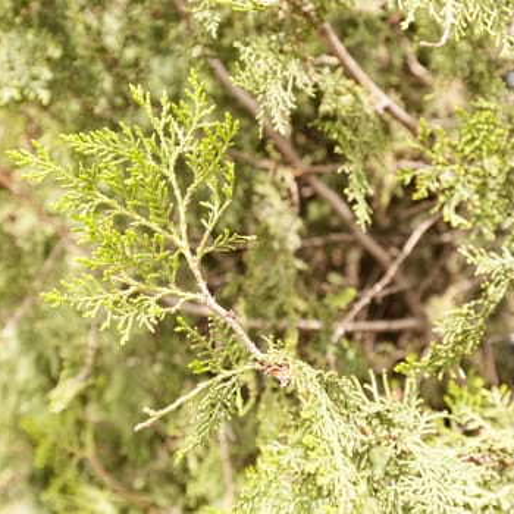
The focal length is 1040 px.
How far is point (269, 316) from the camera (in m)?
0.512
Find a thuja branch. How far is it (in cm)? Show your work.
Location: (366, 80)
Endpoints: (317, 27), (416, 135)
Size in pixels = sqrt((416 - 317)^2 + (135 - 27)^2) = 147 px
Real size: about 6.5 cm
Distance = focal length * real size / size in pixels = 1040 * 6.5 / 147 = 46.0 cm
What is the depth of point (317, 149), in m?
0.553
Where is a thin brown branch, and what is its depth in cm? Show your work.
Location: (307, 323)
Endpoints: (163, 300), (422, 326)
Size in pixels = sqrt((422 - 163)^2 + (326 - 300)^2) = 260 px
Real size: about 14.0 cm
Distance = focal length * real size / size in pixels = 1040 * 14.0 / 260 = 56.0 cm
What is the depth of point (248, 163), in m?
0.516
